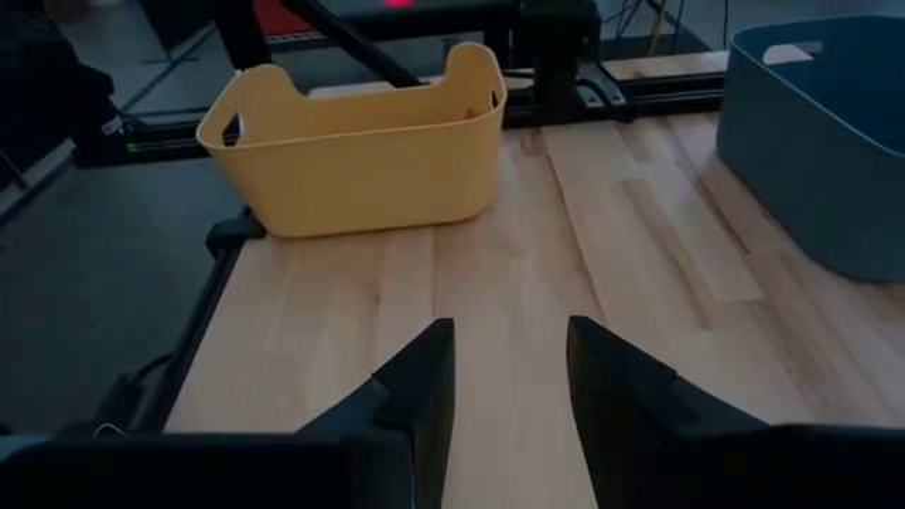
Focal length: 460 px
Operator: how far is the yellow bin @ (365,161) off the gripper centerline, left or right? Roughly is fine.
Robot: left by 0.09 m
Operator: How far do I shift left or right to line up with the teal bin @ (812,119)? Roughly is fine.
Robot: right by 0.27 m
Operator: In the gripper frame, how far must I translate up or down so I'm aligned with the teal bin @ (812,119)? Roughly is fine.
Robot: up by 0.03 m
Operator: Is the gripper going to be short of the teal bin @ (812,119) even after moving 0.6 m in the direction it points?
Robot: no
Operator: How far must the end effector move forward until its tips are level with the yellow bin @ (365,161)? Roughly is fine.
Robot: 0.30 m
